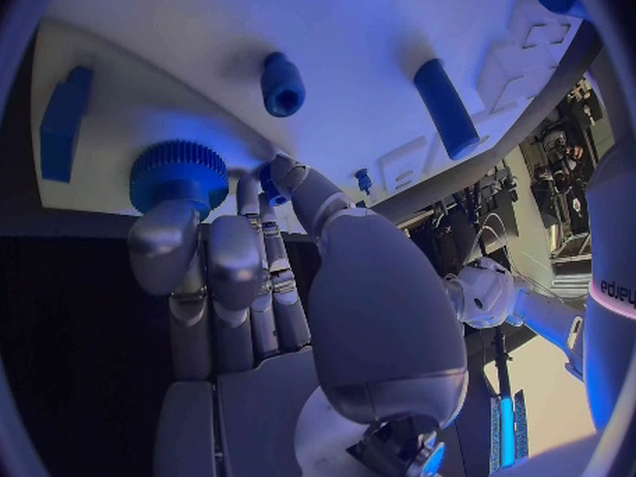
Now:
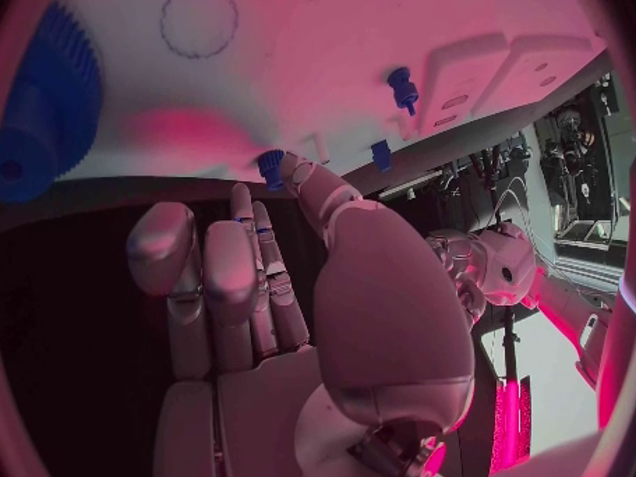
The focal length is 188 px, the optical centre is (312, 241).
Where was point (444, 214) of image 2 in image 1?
[439, 251]
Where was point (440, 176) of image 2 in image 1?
[432, 215]
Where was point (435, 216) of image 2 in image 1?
[433, 254]
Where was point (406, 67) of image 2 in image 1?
[364, 167]
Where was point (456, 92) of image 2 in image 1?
[403, 170]
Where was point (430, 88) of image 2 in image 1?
[382, 173]
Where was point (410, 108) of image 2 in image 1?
[367, 191]
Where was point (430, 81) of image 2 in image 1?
[381, 170]
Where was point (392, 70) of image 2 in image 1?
[356, 170]
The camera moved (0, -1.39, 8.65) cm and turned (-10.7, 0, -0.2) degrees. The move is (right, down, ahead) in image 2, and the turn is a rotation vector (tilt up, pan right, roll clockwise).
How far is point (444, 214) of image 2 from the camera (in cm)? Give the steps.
In image 1: (439, 251)
Lens distortion: too large to triangulate
Depth: about 195.2 cm
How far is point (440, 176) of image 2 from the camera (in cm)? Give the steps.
In image 1: (432, 215)
Lens distortion: too large to triangulate
Depth: about 132.0 cm
